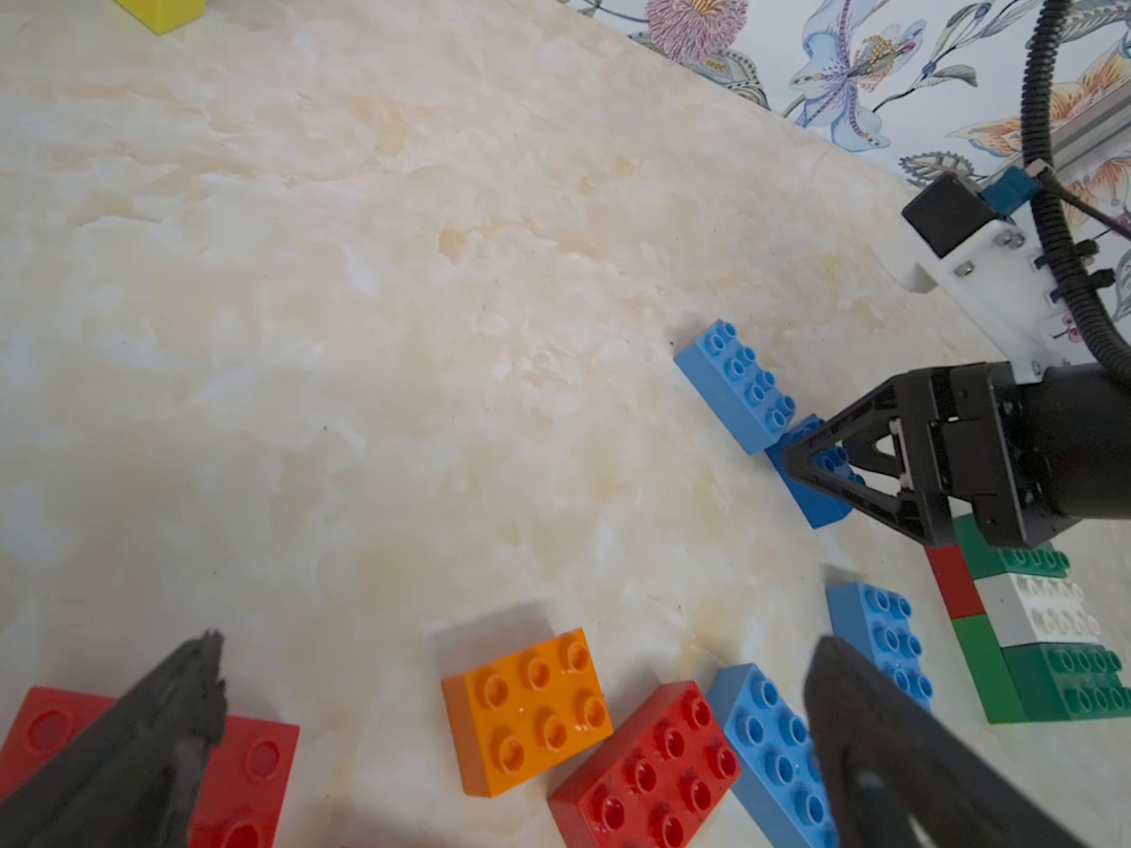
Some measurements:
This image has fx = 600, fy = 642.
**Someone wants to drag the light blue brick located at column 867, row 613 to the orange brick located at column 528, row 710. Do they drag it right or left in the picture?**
left

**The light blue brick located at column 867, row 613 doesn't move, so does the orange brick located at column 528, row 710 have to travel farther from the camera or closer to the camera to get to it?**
farther

